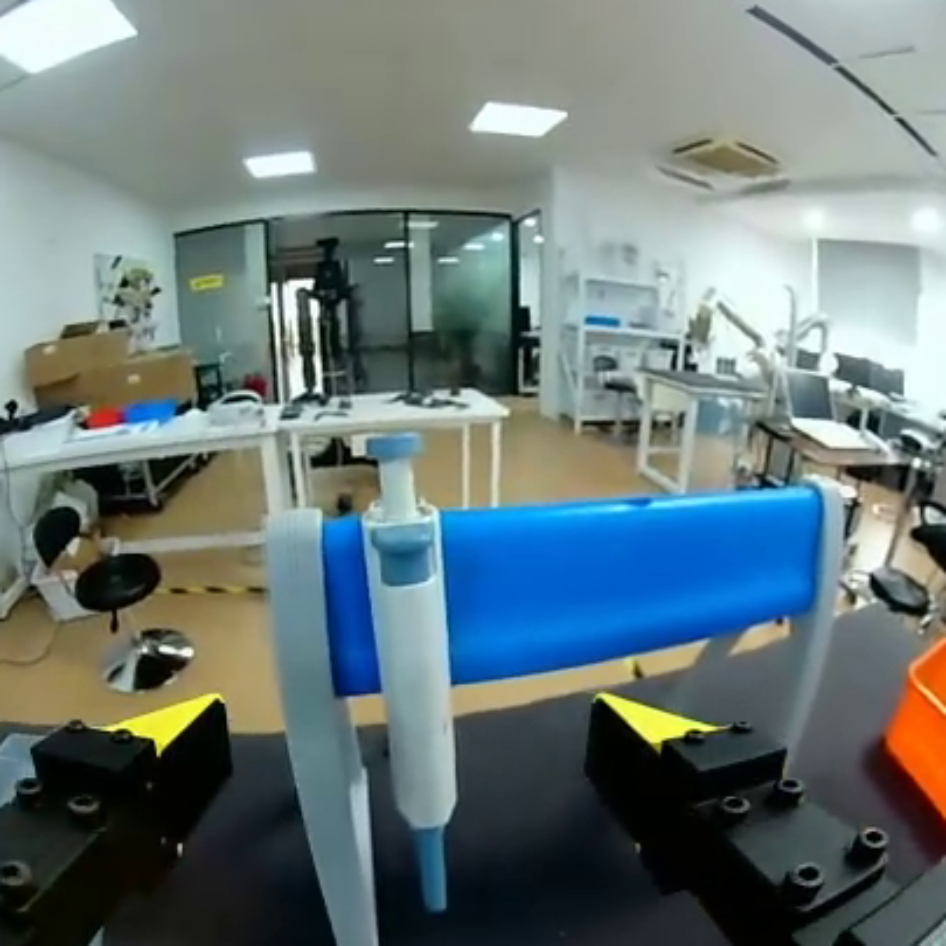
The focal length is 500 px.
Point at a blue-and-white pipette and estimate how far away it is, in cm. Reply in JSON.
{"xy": [409, 617], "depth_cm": 15.1}
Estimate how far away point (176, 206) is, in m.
4.374
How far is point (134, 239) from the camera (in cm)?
365.9
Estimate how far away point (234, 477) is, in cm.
338.4
